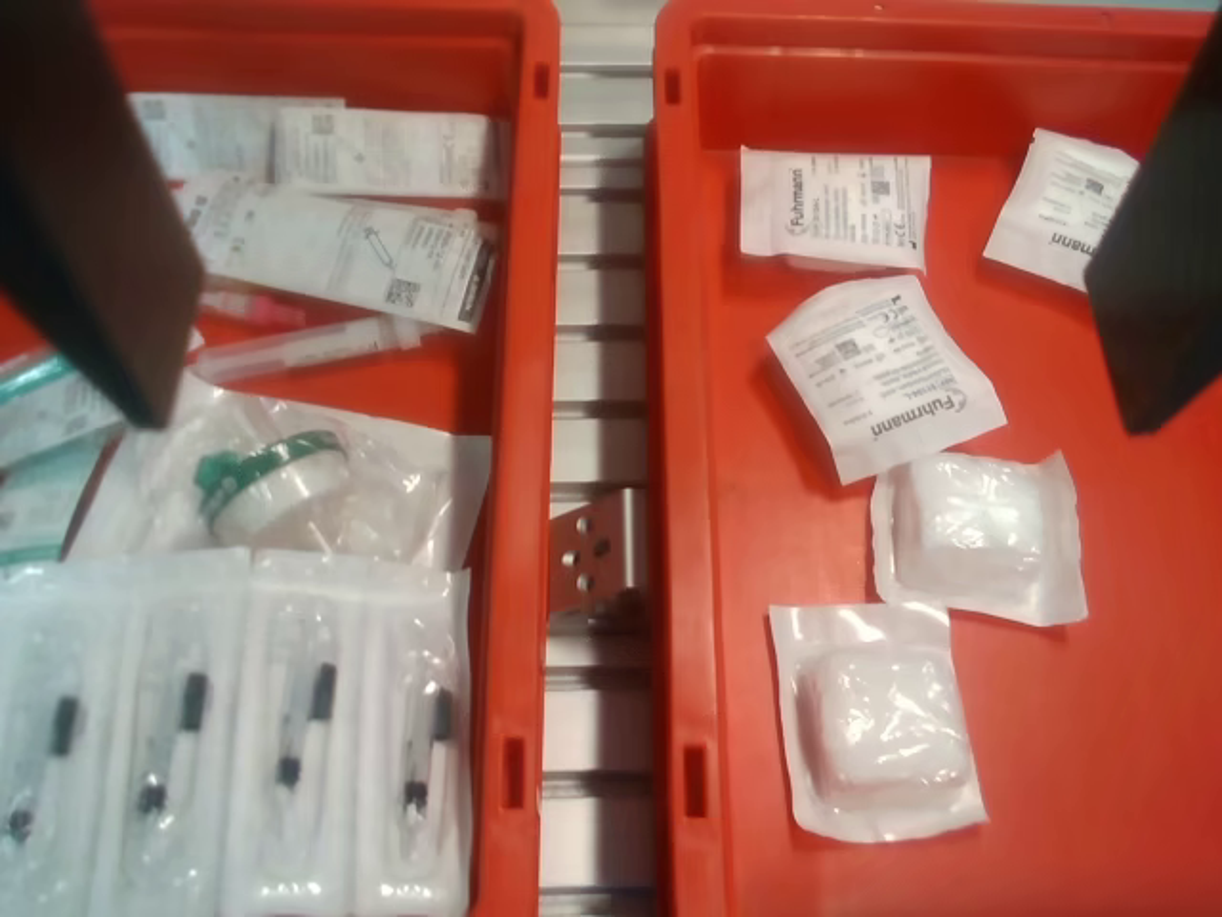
The real-world width of the small white puffy bandage packet seen at x=881, y=373 is close to 0.068 metres.
